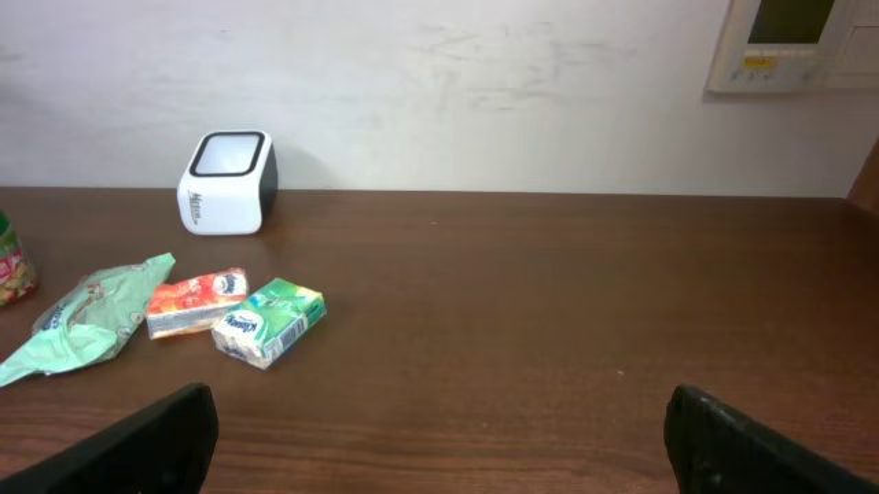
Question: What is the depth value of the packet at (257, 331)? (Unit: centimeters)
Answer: Approx. 32.6 cm.

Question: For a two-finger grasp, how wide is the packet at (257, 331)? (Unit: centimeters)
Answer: Approx. 7.3 cm.

